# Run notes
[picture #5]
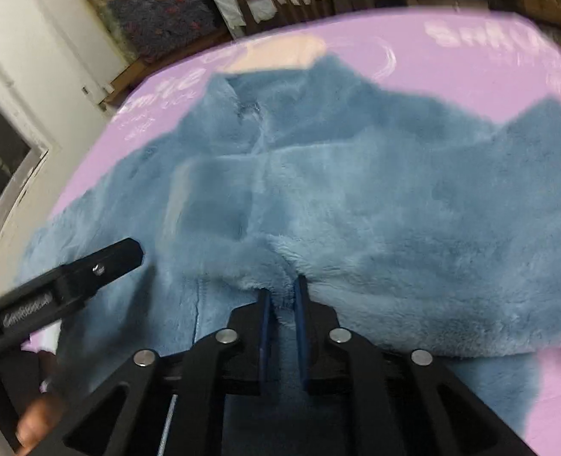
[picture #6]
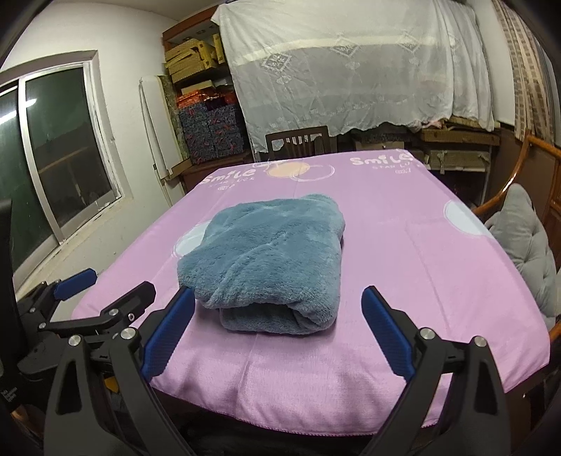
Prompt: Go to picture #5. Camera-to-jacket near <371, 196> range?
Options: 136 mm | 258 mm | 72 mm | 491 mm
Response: 136 mm

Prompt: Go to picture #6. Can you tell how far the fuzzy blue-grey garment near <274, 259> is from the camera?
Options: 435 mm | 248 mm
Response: 248 mm

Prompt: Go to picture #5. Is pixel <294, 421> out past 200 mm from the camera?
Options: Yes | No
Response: No

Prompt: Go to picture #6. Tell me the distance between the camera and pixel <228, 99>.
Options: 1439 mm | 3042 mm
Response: 1439 mm

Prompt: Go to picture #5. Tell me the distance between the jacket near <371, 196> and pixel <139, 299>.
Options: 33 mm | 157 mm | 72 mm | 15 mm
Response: 157 mm

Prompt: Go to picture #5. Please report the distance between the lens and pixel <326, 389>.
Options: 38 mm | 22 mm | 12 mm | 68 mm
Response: 68 mm

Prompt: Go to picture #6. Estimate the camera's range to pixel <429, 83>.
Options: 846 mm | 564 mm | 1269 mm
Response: 846 mm

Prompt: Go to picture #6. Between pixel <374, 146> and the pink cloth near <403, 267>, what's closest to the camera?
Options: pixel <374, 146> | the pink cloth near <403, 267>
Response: the pink cloth near <403, 267>

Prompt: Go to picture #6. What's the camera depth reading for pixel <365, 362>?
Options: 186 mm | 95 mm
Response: 186 mm

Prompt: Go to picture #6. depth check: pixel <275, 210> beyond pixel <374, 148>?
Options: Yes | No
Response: No

